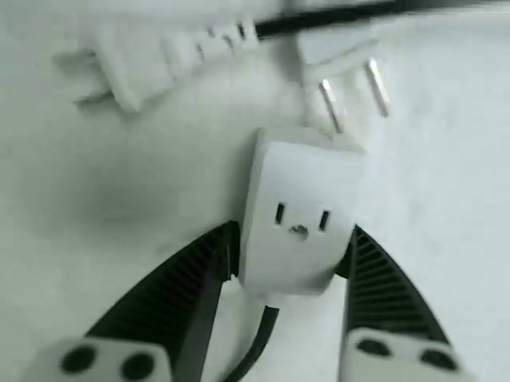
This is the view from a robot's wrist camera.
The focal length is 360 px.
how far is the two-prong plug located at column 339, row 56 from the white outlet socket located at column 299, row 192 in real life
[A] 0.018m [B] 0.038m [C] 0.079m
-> [B] 0.038m
